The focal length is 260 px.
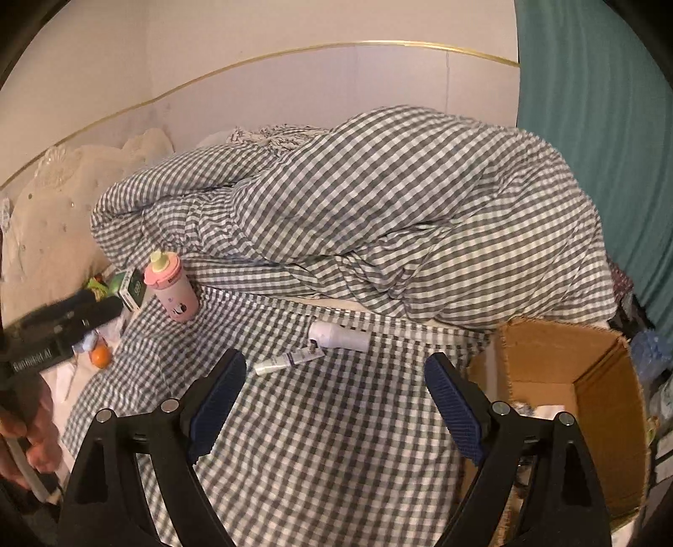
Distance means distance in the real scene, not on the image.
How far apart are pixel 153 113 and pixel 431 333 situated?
1.977 m

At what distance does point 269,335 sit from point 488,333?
0.384 metres

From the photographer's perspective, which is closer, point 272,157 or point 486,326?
point 486,326

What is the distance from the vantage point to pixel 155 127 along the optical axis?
119.3cm

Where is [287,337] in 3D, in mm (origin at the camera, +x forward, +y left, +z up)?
(448, 87, -98)

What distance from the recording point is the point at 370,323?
0.452 meters

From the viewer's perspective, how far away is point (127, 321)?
19.10 inches

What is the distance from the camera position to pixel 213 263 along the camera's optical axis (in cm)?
52.5

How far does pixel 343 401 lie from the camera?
35.3 cm

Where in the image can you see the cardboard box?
[589, 357]

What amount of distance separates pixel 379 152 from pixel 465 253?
19.2cm

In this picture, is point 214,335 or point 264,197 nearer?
point 264,197

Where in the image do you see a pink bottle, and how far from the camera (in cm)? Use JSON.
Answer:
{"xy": [172, 290], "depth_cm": 43.8}

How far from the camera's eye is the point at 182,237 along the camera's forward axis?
50.0cm

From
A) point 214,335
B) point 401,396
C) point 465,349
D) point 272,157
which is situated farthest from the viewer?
point 272,157

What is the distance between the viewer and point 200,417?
2.73 inches

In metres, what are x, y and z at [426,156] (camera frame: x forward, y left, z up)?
(0.325, -0.129, 0.179)

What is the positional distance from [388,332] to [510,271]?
22.7 cm

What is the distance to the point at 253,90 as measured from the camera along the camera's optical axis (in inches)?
39.28

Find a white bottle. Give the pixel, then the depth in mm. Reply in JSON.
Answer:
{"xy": [338, 335], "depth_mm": 404}
